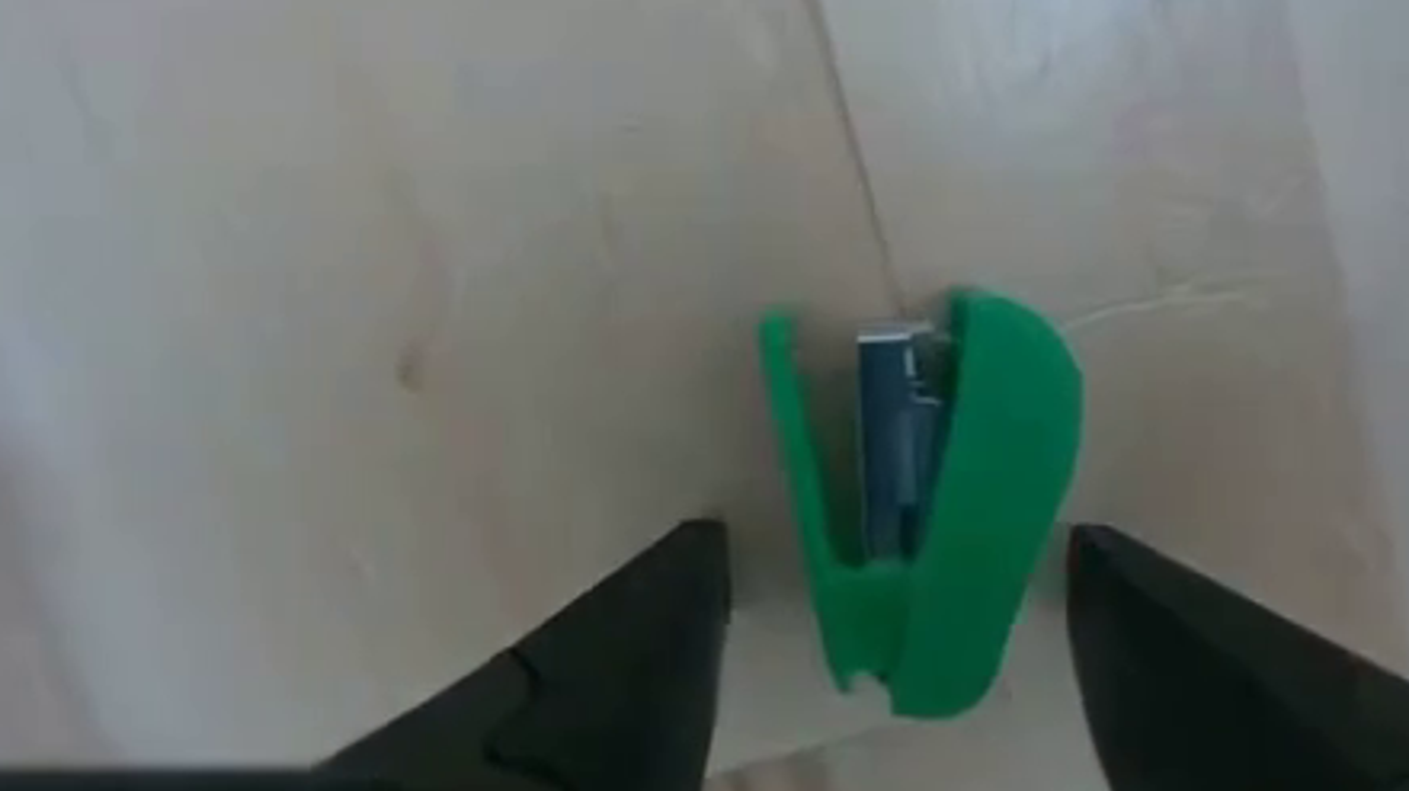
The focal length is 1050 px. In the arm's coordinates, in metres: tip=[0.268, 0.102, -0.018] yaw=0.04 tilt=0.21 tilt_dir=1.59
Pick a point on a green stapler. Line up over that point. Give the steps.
Green stapler: pixel (930, 497)
Spot straight below the gripper: (902, 560)
Gap right in the image ~ 0.000 m
Gap up in the image ~ 0.011 m
Image right, in the arm's axes = (cos(yaw), sin(yaw)) = (cos(0.04), sin(0.04)) = (0.999, 0.040)
Image up, in the arm's axes = (-sin(yaw), cos(yaw)) = (-0.040, 0.999)
Move = gap right * image right + gap up * image up = 0.000 * (0.999, 0.040) + 0.011 * (-0.040, 0.999) = (0.000, 0.011) m
Goal = tip + move = (0.268, 0.102) + (0.000, 0.011) = (0.268, 0.113) m
Distance to move = sqrt(0.000**2 + 0.011**2) = 0.011 m
Lined up already (within 0.02 m)? 0.011 < 0.02, so yes
